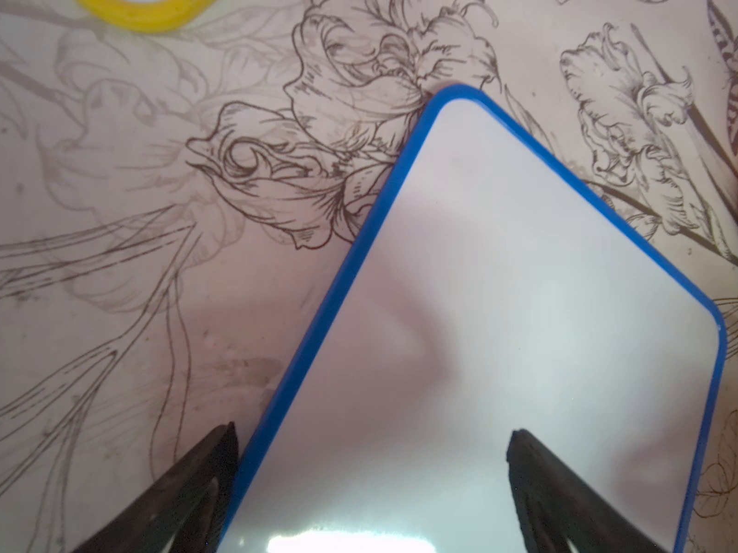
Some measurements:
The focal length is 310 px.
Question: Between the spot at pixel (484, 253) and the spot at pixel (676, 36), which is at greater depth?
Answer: The spot at pixel (676, 36).

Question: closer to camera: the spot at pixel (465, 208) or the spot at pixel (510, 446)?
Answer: The spot at pixel (510, 446).

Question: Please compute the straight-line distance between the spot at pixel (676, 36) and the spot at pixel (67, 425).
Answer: 330 millimetres.

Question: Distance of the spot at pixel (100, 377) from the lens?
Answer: 89 millimetres.

